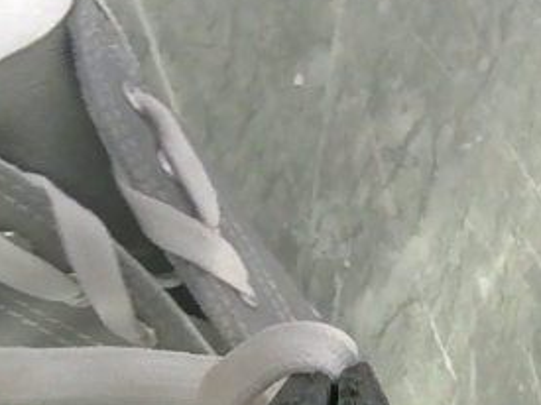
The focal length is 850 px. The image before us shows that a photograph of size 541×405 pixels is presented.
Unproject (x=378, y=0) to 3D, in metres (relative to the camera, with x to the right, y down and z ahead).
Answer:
(0.040, -0.072, 0.309)

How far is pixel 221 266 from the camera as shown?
7.34 inches

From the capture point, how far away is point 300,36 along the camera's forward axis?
28.4 cm

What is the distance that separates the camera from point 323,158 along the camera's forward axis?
0.288 m

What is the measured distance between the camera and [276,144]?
276mm

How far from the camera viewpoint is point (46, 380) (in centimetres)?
17.2

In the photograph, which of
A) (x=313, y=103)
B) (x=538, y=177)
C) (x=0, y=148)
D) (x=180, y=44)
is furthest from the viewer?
(x=538, y=177)

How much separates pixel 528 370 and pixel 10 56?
10.36 inches

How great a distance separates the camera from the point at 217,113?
263 millimetres

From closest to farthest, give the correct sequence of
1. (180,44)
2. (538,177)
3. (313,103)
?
(180,44), (313,103), (538,177)

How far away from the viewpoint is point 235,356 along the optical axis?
0.152 meters

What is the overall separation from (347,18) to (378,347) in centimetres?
11.6

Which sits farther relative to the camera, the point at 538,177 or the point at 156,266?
the point at 538,177

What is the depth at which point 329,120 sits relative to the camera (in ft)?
0.954

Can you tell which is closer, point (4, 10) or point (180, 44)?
point (4, 10)

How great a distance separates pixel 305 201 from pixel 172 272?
0.106 metres

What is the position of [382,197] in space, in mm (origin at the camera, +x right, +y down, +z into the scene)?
(41, -2, 304)

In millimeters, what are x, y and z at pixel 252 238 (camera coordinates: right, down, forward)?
(-4, 9, 211)

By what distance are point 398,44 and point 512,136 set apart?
0.075 m

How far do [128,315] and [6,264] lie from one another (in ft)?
0.086

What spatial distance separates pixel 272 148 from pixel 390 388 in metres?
0.098

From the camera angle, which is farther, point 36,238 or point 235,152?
point 235,152

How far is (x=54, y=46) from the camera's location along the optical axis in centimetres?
18.2
